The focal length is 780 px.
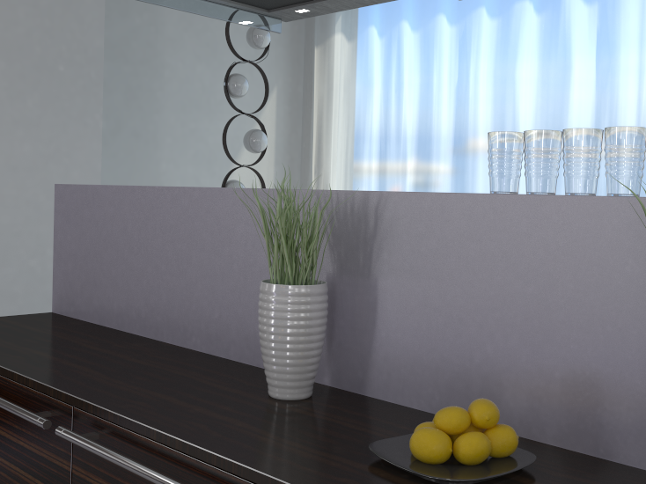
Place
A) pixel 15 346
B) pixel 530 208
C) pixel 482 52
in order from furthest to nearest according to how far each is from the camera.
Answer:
pixel 482 52 → pixel 15 346 → pixel 530 208

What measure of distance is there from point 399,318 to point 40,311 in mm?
2851

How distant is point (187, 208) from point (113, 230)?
40 cm

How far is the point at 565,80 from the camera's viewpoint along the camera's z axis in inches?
180

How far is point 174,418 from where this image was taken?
4.94 ft

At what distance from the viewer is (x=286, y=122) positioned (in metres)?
6.18

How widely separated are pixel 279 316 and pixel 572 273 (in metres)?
0.60

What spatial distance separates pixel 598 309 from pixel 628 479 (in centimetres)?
28

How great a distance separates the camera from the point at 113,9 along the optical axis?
5.10 metres

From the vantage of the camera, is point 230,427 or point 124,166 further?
point 124,166

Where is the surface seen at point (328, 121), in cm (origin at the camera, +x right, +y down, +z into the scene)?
(4, -92, 598)

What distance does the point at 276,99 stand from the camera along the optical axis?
20.0ft

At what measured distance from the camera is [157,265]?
2.29 m

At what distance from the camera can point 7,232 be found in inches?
152

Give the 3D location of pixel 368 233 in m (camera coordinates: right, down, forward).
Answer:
(0.10, -0.02, 1.69)

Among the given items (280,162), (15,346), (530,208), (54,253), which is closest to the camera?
(530,208)

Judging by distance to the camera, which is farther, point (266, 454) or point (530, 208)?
point (530, 208)

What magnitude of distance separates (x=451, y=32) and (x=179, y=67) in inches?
74.8

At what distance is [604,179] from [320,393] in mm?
3182

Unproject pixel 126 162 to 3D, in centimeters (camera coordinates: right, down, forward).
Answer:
(-130, -53, 524)

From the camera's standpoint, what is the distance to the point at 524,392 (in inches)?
55.9

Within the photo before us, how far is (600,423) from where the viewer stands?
51.7 inches

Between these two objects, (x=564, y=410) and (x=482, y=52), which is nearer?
(x=564, y=410)
